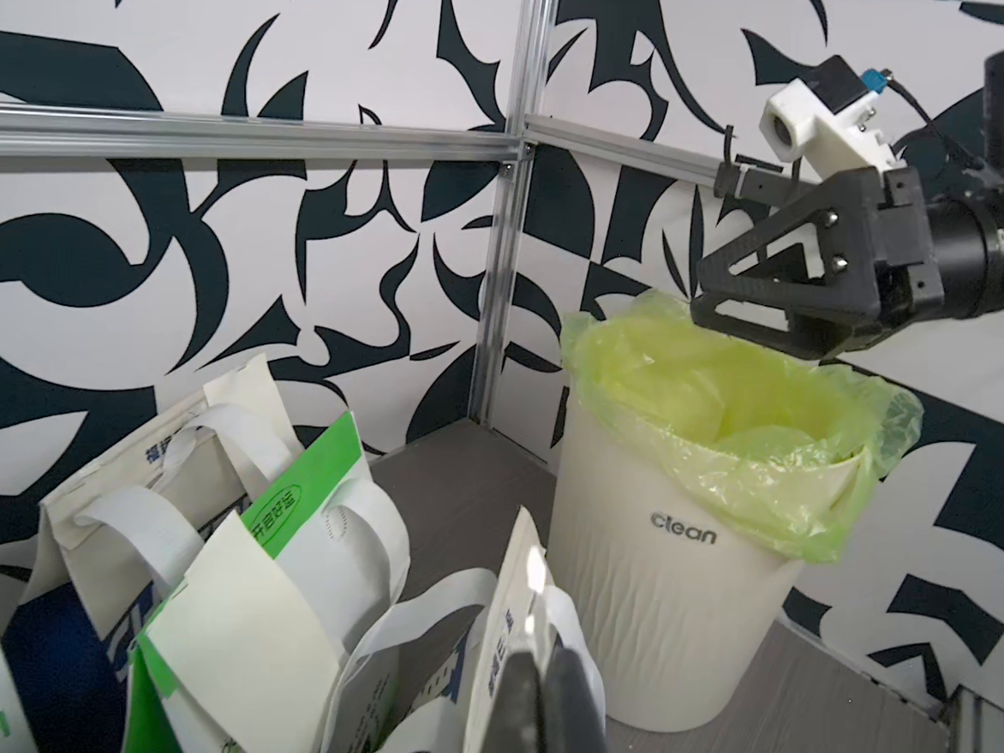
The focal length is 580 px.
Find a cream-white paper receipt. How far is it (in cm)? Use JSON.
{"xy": [239, 639], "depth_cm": 28.3}
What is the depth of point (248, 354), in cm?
63.1
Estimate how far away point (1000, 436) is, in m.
0.581
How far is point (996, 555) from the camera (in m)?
0.606
